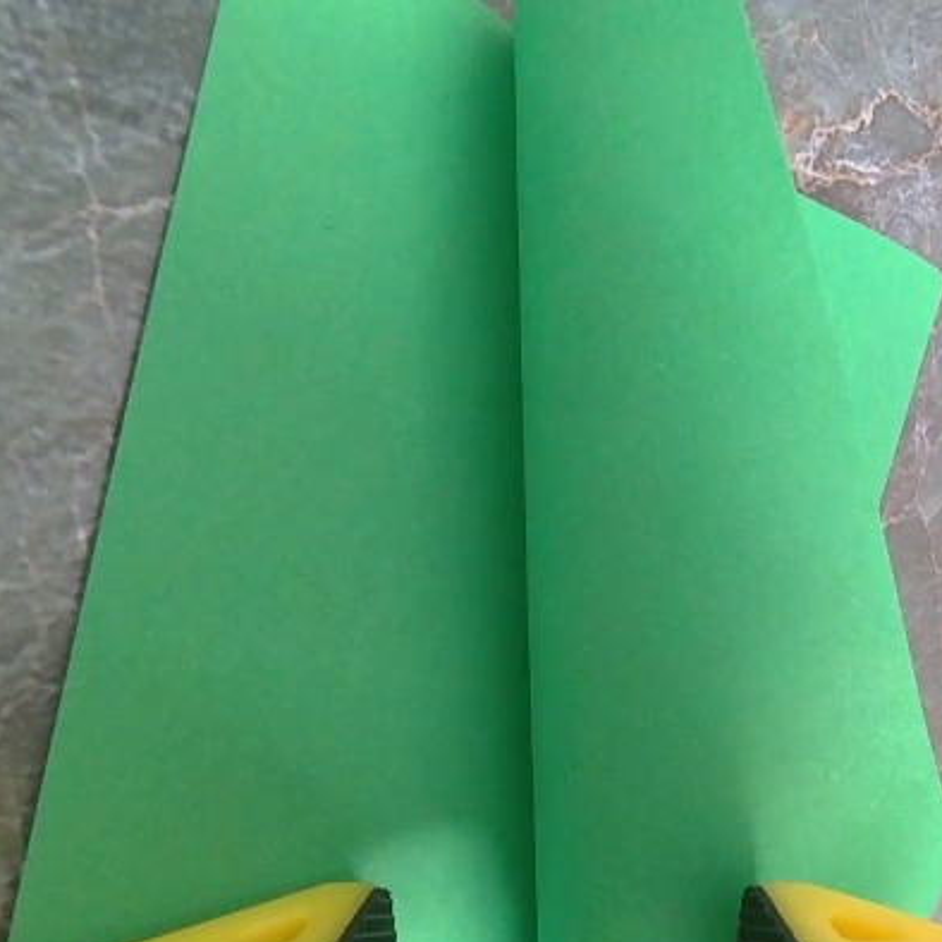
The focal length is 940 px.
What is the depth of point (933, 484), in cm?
15.5
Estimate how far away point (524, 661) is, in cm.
10.0
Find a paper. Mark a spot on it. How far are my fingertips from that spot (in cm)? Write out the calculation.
Where the fingertips would meet: pixel (564, 924), depth ≈ 9.4 cm
Paper: pixel (328, 639), depth ≈ 8.5 cm
Forward = object depth − fingertip depth = 8.5 − 9.4 = -0.9 cm
Right of the fingertips ≈ -2.1 cm
Down from the fingertips ≈ -2.9 cm
Total distance = √(forward² + right² + down²) = √((-0.9)² + (-2.1)² + (-2.9)²) = 3.7 cm
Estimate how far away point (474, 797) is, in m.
0.098
